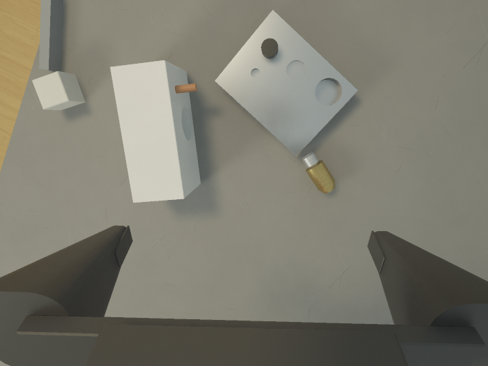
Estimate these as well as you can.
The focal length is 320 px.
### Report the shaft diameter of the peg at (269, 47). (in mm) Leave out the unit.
15

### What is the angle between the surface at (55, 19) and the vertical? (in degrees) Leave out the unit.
0

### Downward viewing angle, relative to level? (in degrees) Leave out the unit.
77

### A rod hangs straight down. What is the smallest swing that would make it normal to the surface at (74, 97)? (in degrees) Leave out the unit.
90

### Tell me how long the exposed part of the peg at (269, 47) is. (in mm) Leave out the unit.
12

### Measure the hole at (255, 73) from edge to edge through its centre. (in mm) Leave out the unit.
9

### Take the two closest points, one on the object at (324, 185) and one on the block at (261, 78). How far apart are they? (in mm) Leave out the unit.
6

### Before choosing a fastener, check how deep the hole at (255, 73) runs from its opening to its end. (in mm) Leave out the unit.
5

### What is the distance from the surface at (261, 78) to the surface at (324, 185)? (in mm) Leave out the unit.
120

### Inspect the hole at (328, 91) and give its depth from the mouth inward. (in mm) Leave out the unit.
15

